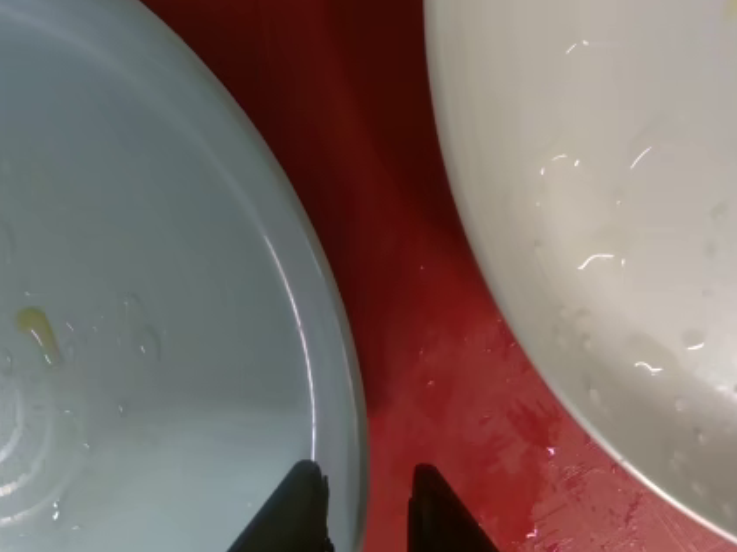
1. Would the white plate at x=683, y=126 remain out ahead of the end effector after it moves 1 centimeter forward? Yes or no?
yes
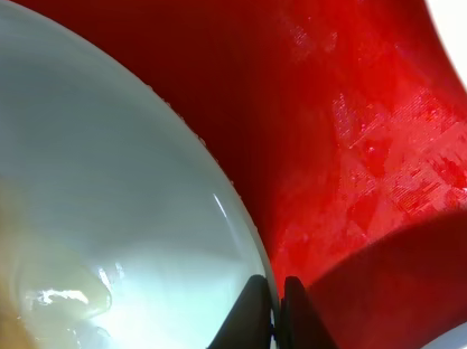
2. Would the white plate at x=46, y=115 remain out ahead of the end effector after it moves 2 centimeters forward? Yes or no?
yes
